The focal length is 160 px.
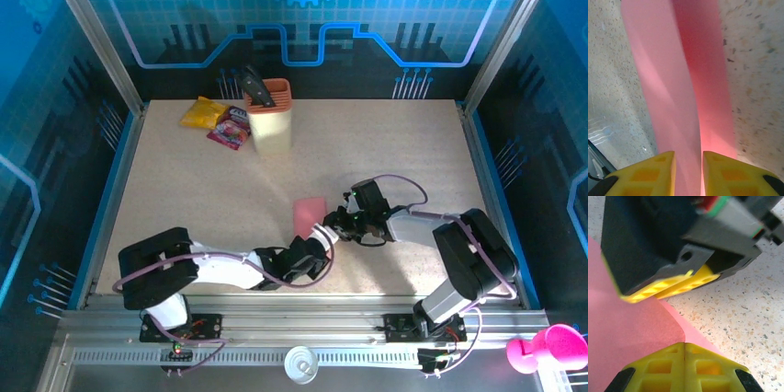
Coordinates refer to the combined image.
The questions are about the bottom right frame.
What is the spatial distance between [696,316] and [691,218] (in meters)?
0.111

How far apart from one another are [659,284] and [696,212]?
0.038 metres

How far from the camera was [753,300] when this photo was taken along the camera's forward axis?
0.494 ft

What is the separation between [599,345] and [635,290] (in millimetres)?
100

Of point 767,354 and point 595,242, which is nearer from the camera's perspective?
point 767,354

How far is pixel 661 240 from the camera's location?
62 millimetres

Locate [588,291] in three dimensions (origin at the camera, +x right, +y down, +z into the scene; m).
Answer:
(-0.103, -0.002, 0.164)

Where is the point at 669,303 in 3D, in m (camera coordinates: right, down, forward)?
(-0.016, 0.009, 0.154)

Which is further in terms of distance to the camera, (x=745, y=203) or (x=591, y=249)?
(x=591, y=249)

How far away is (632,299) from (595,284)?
10.3 cm

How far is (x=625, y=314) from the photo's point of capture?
0.150 m

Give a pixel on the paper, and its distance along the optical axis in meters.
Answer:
(600,331), 0.146 meters

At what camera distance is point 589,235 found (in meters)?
0.198

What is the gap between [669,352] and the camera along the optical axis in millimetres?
78

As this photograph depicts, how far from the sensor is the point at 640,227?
0.067 meters

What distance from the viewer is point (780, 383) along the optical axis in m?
0.122

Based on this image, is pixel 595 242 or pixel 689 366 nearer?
pixel 689 366

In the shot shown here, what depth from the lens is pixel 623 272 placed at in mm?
74
